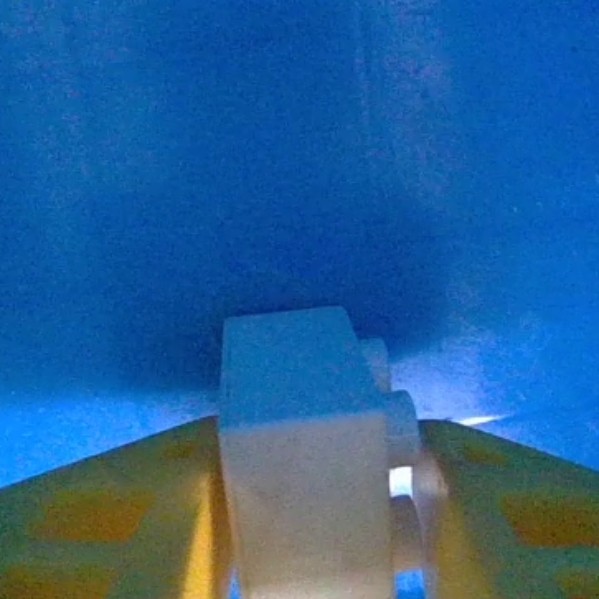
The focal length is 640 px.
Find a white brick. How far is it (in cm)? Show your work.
Pixel: (294, 456)
Opposite edges: (221, 460), (388, 460)
Size in pixels = 388 - 221 = 167 px
Physical size ≈ 1.9 cm
Depth = focal length · physical size / size in pixels = 640 · 1.9 / 167 = 7.3 cm
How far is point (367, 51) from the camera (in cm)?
9.3
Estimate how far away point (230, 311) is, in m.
0.10
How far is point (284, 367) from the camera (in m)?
0.08
